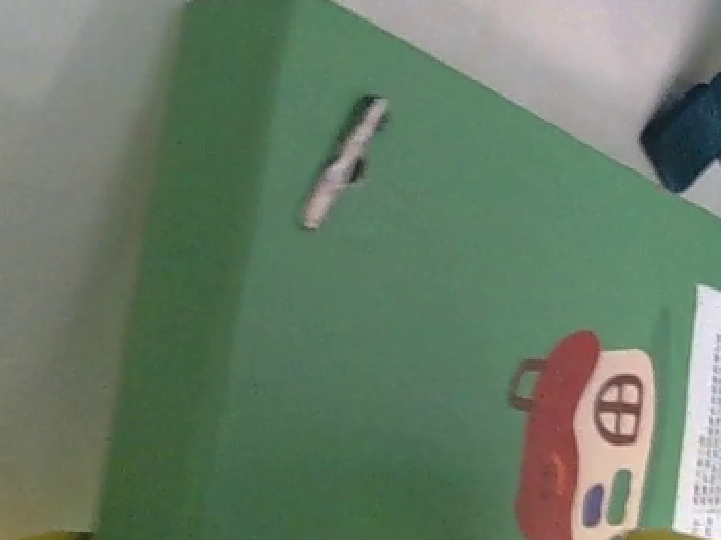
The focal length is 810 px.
In this picture, how far from the camera is point column 586, row 134? Measure in centimeters. Estimated at 15.2 centimetres.
What's the 3D distance point column 99, row 393 to point column 586, row 134? Measure in centimeters. About 10.1 centimetres, straight-line.
Does point column 713, row 15 appear deeper in the image than point column 717, row 520? True or false? true
How much distance separates the camera from point column 99, row 393? Measure in centimeters. 9.6 centimetres, roughly.
What's the range from the camera to point column 144, row 17? Measure in centimeters. That's 8.4 centimetres.
